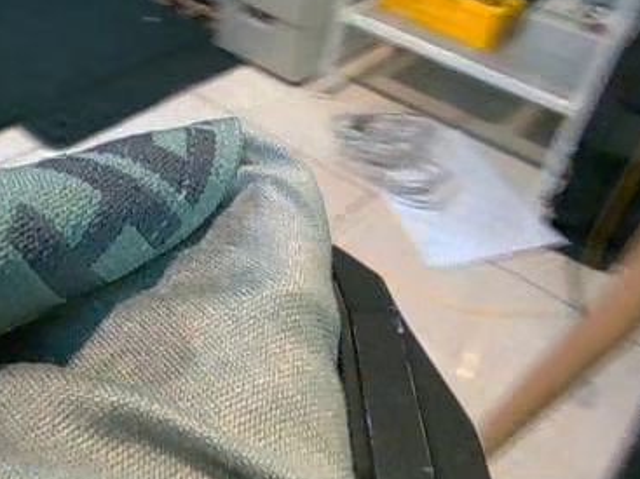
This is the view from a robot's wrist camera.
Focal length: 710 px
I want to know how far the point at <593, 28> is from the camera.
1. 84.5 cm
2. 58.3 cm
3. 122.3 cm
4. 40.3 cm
3
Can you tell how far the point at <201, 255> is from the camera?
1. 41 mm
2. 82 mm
2
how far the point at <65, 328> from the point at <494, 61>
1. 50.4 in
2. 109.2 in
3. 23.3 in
1
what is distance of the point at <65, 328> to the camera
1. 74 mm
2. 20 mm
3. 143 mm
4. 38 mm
1
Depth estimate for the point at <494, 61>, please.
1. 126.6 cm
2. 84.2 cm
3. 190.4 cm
1
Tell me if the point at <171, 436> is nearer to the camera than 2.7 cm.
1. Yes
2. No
2
